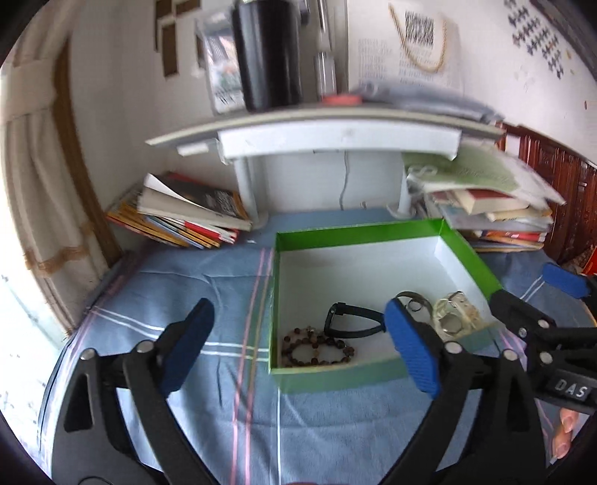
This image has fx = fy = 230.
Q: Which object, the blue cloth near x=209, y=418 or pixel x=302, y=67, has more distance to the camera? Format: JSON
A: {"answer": "pixel x=302, y=67"}
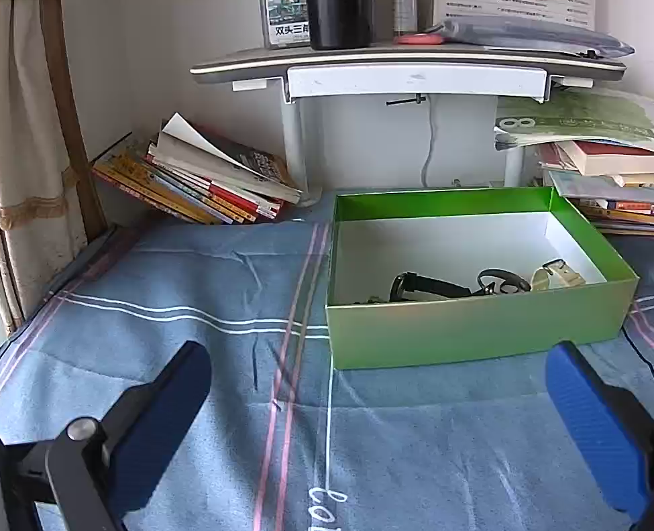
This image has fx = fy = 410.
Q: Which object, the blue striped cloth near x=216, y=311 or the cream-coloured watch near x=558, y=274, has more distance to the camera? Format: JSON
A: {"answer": "blue striped cloth"}
